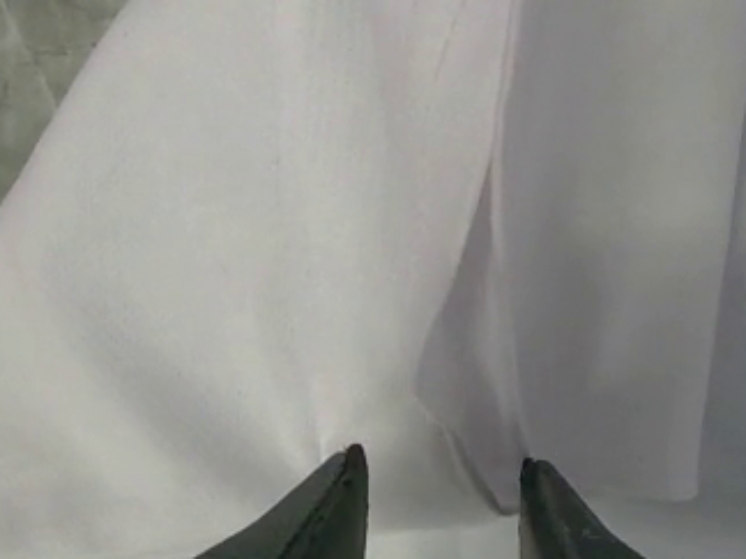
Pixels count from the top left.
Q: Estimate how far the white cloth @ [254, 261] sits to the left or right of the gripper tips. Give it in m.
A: Approximately 0.033 m left.
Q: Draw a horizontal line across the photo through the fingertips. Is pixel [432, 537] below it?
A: Yes.
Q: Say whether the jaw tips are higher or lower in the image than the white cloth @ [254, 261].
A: In the image, the jaw tips appear lower than the white cloth @ [254, 261].
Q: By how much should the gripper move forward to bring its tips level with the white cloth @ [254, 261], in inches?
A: Approximately 1.3 in.
